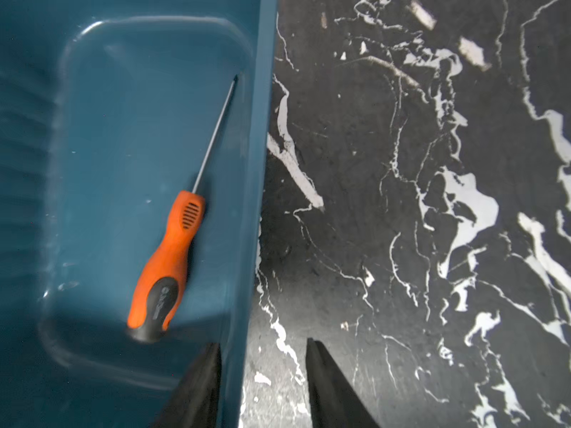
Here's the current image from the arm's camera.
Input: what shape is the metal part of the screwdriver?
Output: long, thin and straight
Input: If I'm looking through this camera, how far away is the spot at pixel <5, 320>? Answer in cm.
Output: roughly 13.2 centimetres
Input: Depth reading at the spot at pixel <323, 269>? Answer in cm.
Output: roughly 15.1 centimetres
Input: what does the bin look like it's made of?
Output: smooth, shiny plastic
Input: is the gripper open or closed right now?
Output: the gripper is open, with a gap between its fingers.
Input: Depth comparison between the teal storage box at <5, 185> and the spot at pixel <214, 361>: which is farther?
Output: the teal storage box at <5, 185>
